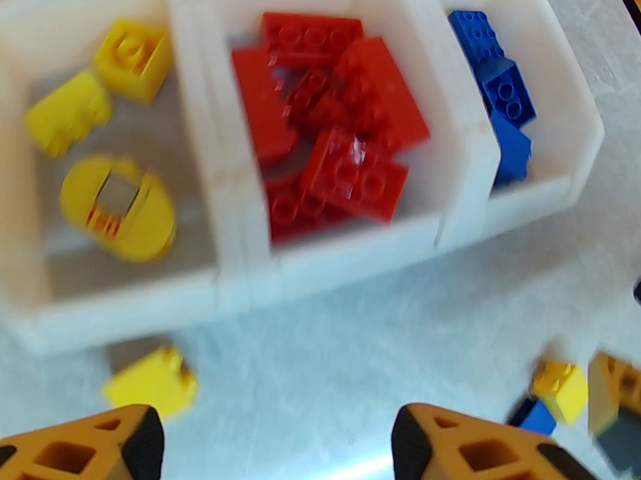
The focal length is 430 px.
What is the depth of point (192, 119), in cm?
17.3
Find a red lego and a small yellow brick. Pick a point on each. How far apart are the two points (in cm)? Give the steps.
Red lego: at (350, 173), depth ~ 21.2 cm
Small yellow brick: at (561, 385), depth ~ 22.5 cm
Difference in the image plane ~ 21.8 cm
Depth difference = 22.5 - 21.2 = 1.3 cm
Straight-line distance = sqrt(difference in the image plane**2 + depth difference**2) = sqrt(21.8**2 + 1.3**2) = 21.8 cm
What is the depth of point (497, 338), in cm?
25.5
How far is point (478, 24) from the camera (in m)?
0.275
